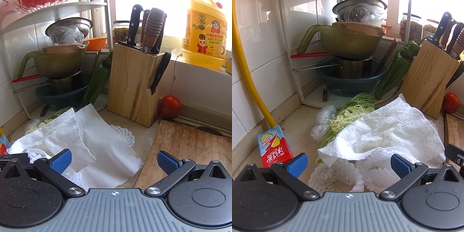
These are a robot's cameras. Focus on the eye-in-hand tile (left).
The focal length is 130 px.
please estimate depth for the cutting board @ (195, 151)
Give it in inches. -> It's roughly 9.6 in from the lens.
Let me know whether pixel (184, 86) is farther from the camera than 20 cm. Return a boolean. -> True
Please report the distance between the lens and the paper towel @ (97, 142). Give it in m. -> 0.254 m from the camera.
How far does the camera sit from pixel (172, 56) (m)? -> It's 0.357 m away.
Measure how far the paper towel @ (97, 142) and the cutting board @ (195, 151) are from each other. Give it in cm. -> It's about 20.7 cm.
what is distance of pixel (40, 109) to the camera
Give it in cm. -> It's 44.5 cm away.
